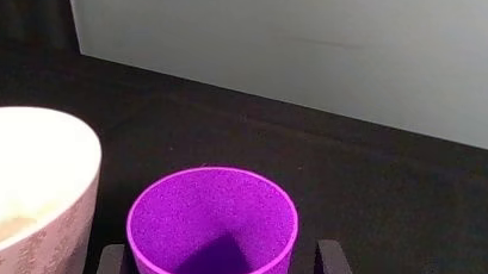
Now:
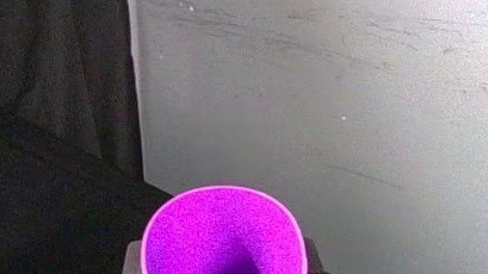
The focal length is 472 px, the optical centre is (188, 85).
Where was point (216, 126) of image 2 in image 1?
[158, 19]
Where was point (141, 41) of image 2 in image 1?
out of view
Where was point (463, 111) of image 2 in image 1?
out of view
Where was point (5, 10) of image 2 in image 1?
out of view
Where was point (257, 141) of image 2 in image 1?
[203, 26]
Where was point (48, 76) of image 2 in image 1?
out of view
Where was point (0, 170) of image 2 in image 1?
out of view
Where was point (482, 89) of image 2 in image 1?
out of view
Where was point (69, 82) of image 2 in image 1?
out of view
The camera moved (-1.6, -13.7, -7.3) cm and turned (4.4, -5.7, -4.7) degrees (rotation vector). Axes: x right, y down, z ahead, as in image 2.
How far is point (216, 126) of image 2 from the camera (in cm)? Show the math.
Match in image 1: (158, 19)
Lens distortion: small
With the camera's turn undone = (158, 19) rotated by (-4.4, 5.7, 4.7) degrees = (209, 55)
Disparity in y = 55 - 126 = -71 px
Pixels from centre = 55 - 85 = -30 px
Depth = (focal length * move down - pixels from centre * move ahead) / disparity = (472 * (-13.7) - (-30) * (-7.3)) / (-71) = (-6466.4 - 219) / (-71) = -6685.4 / (-71) = 94.2 cm
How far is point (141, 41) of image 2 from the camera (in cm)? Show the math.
Match in image 1: out of view, so can't triangulate
Depth ~ 101.2 cm
